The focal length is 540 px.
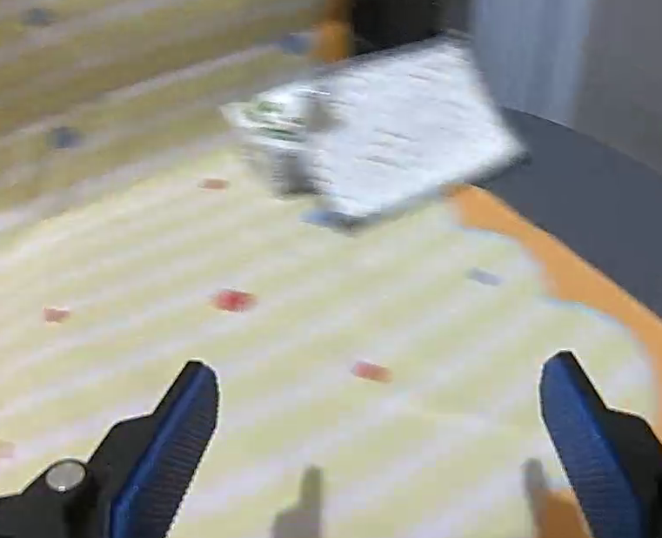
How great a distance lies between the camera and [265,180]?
34.7cm

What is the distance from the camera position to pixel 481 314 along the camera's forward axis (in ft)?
0.809

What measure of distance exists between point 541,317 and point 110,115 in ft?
0.926

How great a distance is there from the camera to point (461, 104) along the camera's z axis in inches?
13.01

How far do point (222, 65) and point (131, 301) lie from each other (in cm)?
17.1

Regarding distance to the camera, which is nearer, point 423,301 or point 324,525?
point 324,525

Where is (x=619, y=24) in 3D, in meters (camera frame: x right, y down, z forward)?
(0.336, -0.285, 0.517)

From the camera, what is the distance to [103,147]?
0.326 metres

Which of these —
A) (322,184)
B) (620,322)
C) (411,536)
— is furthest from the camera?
(322,184)

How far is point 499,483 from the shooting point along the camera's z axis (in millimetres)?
185

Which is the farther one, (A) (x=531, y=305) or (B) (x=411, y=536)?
(A) (x=531, y=305)

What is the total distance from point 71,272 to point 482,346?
22.9cm

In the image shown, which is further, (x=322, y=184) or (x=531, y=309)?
(x=322, y=184)

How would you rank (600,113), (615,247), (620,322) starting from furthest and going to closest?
(600,113)
(615,247)
(620,322)

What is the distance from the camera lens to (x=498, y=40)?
0.614 m

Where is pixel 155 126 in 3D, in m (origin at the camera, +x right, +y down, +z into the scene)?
(-0.119, -0.093, 0.338)

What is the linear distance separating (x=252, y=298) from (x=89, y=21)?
0.634 ft

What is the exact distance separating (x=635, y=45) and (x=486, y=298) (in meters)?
0.527

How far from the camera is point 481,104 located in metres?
0.333

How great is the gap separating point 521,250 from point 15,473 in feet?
0.885

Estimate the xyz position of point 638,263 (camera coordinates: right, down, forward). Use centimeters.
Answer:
(16.4, -0.1, 25.4)

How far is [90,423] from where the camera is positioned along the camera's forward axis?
0.212 metres

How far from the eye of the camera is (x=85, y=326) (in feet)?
0.841
